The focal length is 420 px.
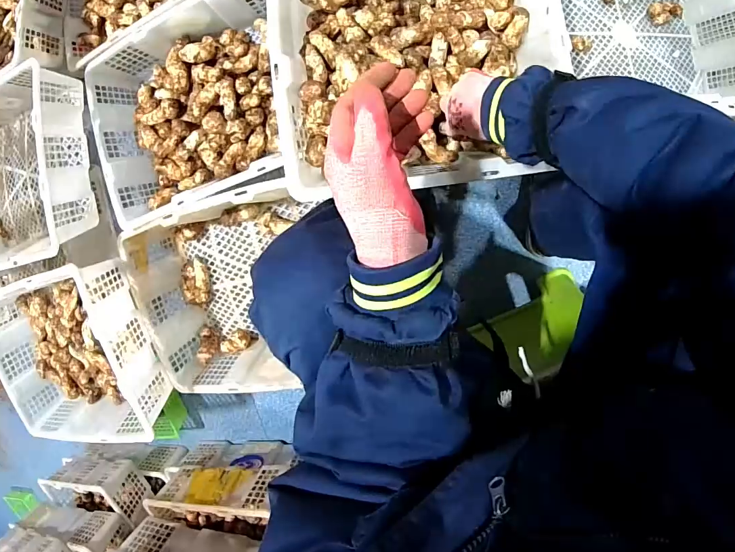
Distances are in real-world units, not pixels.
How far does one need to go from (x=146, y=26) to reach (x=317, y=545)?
78.0cm

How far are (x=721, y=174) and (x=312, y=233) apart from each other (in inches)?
12.54

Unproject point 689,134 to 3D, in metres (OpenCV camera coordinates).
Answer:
(0.209, -0.088, 0.200)

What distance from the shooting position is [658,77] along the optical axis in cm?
64.4

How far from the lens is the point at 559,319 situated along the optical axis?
26.22 inches

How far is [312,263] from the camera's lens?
346 millimetres

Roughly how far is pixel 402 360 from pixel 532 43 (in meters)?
0.43

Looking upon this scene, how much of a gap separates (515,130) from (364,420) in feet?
0.91

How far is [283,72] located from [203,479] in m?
0.77

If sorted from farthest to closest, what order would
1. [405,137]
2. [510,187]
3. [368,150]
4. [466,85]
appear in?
[510,187] > [466,85] > [405,137] > [368,150]

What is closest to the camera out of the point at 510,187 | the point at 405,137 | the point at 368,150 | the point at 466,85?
the point at 368,150

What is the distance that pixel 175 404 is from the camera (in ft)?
3.05

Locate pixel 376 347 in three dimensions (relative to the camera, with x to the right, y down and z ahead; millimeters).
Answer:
(6, 50, 293)

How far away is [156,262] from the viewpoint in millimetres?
802

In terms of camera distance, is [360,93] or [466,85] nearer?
[360,93]

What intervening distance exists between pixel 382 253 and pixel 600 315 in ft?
1.00

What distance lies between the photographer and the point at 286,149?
46.1 cm

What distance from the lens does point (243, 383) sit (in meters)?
0.75

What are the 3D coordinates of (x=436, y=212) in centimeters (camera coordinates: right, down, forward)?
(13.2, -12.1, 78.4)

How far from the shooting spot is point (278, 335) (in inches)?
14.26

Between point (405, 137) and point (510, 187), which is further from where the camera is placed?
point (510, 187)

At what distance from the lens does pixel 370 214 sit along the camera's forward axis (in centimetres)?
26.6

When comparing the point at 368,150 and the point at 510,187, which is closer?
the point at 368,150
